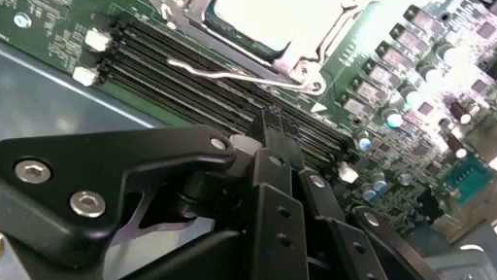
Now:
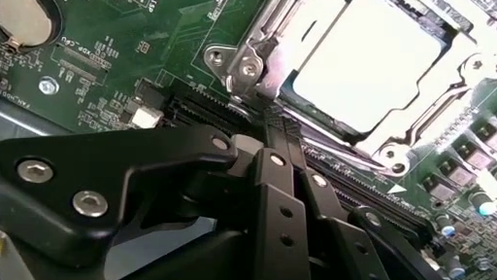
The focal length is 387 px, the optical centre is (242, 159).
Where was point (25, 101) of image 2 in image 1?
[5, 35]
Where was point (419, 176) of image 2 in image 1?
[336, 94]
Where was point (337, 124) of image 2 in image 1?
[256, 45]
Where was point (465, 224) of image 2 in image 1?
[383, 140]
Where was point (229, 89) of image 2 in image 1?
[165, 17]
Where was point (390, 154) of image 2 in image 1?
[304, 71]
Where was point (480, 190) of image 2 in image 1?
[389, 106]
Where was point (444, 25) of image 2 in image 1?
out of view
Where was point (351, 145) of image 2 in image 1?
[271, 64]
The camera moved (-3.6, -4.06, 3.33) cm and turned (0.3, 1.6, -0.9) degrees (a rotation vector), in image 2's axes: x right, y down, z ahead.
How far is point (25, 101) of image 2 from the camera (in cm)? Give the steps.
Same point in image 1: (5, 35)
Lens distortion: small
Without the rotation = (5, 35) rotated by (-0.3, -1.6, 0.9) degrees = (-8, 31)
Parallax in y = 31 - 101 = -70 px
Pixels from centre = 31 - 159 = -128 px
Depth = (focal length * move down - pixels from centre * move ahead) / parallax = (387 * (-4.06) - (-128) * 3.33) / (-70) = (-1571.22 - (-426.24)) / (-70) = -1144.98 / (-70) = 16.4 cm
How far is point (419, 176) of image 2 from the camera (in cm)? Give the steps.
Same point in image 1: (336, 94)
Lens distortion: small
Without the rotation = (336, 94) rotated by (-0.3, -1.6, 0.9) degrees = (326, 98)
Parallax in x = 326 - 419 = -93 px
Pixels from centre = 326 - 242 = 84 px
Depth = (focal length * move right - pixels from centre * move ahead) / parallax = (387 * (-3.6) - 84 * 3.33) / (-93) = (-1393.2 - 279.72) / (-93) = -1672.92 / (-93) = 18.0 cm
